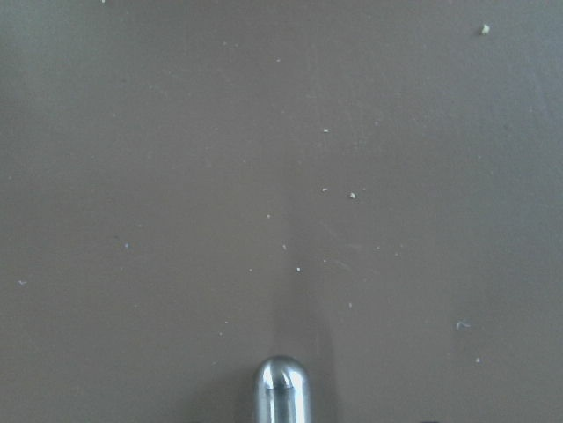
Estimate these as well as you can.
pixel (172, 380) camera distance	183 mm
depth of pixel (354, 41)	186 mm
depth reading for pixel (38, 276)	186 mm
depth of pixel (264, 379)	168 mm
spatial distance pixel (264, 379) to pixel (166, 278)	61 mm
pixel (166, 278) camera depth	184 mm
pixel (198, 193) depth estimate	185 mm
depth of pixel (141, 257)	185 mm
